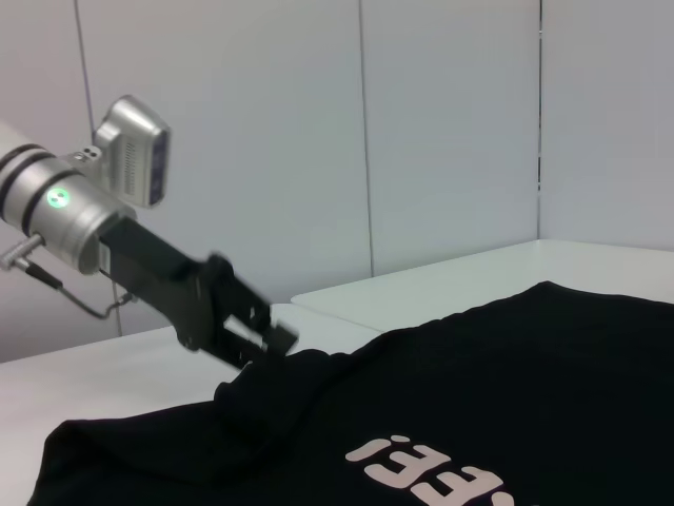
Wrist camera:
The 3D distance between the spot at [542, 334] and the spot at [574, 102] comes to 24 in.
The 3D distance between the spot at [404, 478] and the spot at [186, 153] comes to 24 in.
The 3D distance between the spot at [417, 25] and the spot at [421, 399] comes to 27 in.
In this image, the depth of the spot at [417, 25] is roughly 41 in.
